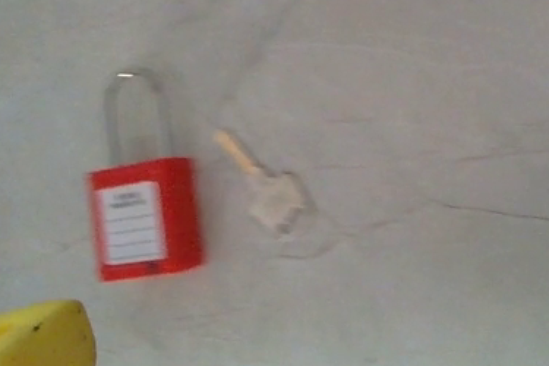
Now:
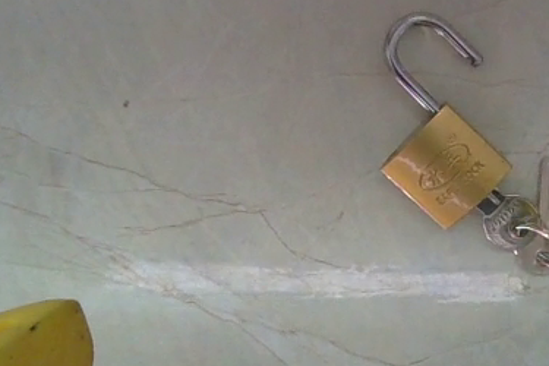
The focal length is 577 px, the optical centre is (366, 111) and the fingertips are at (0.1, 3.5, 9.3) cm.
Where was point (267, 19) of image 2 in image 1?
[475, 283]
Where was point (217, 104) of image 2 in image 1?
[443, 354]
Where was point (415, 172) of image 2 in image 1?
out of view
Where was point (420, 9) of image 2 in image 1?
out of view
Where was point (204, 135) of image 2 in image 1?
out of view
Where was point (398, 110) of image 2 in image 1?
out of view
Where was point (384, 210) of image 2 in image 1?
out of view
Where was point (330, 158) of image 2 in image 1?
out of view
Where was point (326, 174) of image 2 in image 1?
out of view
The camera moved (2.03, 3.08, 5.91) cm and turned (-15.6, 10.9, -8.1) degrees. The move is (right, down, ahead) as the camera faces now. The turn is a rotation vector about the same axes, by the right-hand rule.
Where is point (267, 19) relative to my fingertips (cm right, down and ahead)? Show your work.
Match in image 1: (475, 283)
Lens distortion: small
With the camera's turn undone = (475, 283) rotated by (15.6, -10.9, 8.1) degrees = (348, 125)
Disparity in y = 125 - 19 = 106 px
Pixels from centre = 125 - 111 = 14 px
Depth = (focal length * move down - pixels from centre * move ahead) / disparity = (577 * 3.08 - 14 * 5.91) / 106 = (1777.16 - 82.74) / 106 = 1694.42 / 106 = 16.0 cm
Right of the camera = (x - centre x) * depth / focal length = (267 - 366) * 16.0 / 577 = -2.7 cm
Down from the camera = (y - centre y) * depth / focal length = (19 - 111) * 16.0 / 577 = -2.6 cm
From the fingertips = (right, down, depth) - fingertips = (-2.7, -2.6, 16.0) - (0.1, 3.5, 9.3) = (-2.8, -6.1, 6.7) cm
Between the fingers? no
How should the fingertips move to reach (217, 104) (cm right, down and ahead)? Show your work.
Match in image 1: (443, 354)
Lens distortion: small
With the camera's turn undone = (443, 354) rotated by (15.6, -10.9, 8.1) degrees = (309, 184)
Disparity in x = 309 - 217 = 92 px
Pixels from centre = 309 - 366 = -57 px
Depth = (focal length * move right - pixels from centre * move ahead) / disparity = (577 * 2.03 - (-57) * 5.91) / 92 = (1171.31 - (-336.87)) / 92 = 1508.18 / 92 = 16.4 cm
Right of the camera = (x - centre x) * depth / focal length = (217 - 366) * 16.4 / 577 = -4.2 cm
Down from the camera = (y - centre y) * depth / focal length = (104 - 111) * 16.4 / 577 = -0.2 cm
From the fingertips = (right, down, depth) - fingertips = (-4.2, -0.2, 16.4) - (0.1, 3.5, 9.3) = (-4.3, -3.7, 7.1) cm
Between the fingers? no
